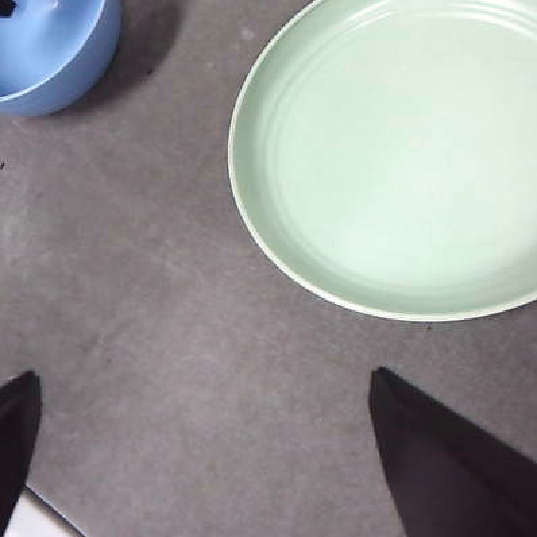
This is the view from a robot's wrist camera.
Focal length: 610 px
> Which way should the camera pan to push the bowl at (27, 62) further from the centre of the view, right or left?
right
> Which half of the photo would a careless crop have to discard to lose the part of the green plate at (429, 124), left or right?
right
